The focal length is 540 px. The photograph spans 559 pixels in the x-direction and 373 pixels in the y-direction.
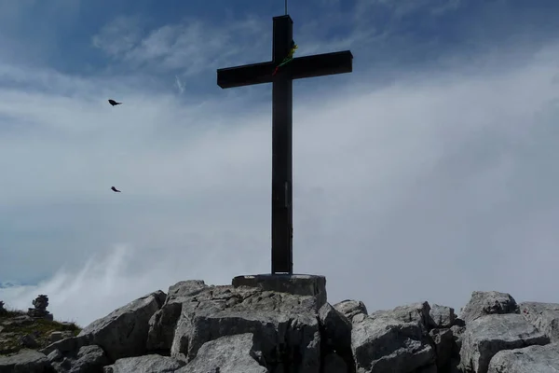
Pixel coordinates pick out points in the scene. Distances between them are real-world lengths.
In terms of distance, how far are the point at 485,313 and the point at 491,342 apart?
1.41 meters

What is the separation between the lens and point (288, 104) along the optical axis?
10.8 meters

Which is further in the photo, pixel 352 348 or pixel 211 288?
pixel 211 288

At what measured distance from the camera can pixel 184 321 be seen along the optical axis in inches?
324

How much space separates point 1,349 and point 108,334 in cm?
622

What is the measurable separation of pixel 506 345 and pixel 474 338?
1.26 ft

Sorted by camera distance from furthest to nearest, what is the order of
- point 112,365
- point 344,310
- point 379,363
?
point 344,310 → point 112,365 → point 379,363

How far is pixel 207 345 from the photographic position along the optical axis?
275 inches

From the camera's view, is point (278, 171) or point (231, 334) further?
point (278, 171)

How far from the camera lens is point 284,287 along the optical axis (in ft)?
30.9

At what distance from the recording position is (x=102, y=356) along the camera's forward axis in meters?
8.48

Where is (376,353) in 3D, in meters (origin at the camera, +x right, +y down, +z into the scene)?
(1.23, 2.11, 6.76)

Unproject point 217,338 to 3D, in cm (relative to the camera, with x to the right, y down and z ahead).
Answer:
(-84, 205, 722)

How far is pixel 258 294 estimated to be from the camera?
30.4 feet

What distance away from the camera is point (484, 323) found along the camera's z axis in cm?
698

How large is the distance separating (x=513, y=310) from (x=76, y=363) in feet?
21.5

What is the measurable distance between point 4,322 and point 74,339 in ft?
31.6

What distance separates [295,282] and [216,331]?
7.10 feet

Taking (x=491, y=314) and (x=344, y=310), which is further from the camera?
(x=344, y=310)

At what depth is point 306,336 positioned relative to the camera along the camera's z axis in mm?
7320

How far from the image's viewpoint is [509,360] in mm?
5879

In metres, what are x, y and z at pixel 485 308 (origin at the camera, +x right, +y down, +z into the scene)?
(2.97, 1.75, 7.70)

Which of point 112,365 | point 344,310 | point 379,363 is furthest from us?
point 344,310
